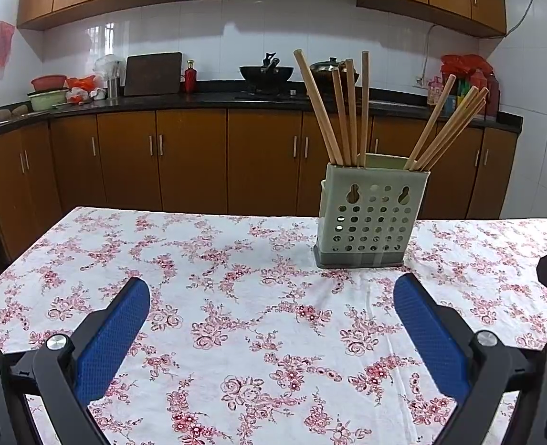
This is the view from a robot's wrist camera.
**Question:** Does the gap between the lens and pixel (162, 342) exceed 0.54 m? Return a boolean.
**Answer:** False

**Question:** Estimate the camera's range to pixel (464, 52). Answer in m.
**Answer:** 1.666 m.

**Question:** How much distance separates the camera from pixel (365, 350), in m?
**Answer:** 0.258 m.

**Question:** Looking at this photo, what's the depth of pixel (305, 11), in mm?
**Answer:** 1580 mm.

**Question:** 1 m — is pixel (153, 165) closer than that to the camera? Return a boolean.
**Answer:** False

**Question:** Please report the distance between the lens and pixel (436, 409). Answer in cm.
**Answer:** 18.6 cm.

